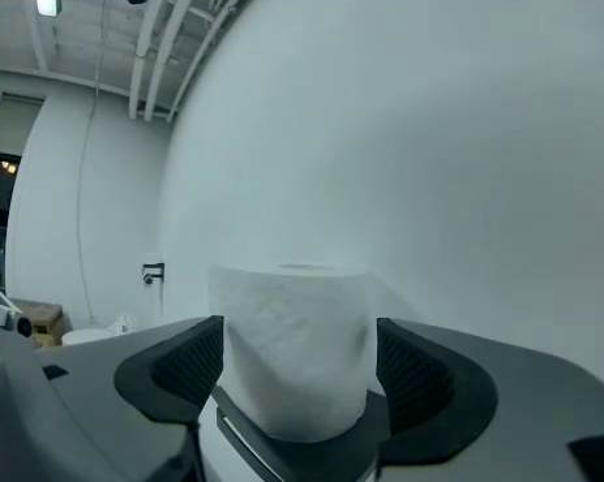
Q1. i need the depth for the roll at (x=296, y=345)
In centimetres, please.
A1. 9.1 centimeters

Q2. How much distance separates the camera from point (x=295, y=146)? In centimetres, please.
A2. 22.6 centimeters

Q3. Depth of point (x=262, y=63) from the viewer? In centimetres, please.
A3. 33.1 centimeters

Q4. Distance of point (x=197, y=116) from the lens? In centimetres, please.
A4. 74.1 centimeters

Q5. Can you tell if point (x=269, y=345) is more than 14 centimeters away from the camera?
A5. no

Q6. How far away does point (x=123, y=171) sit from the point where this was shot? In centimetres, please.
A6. 147.7 centimeters

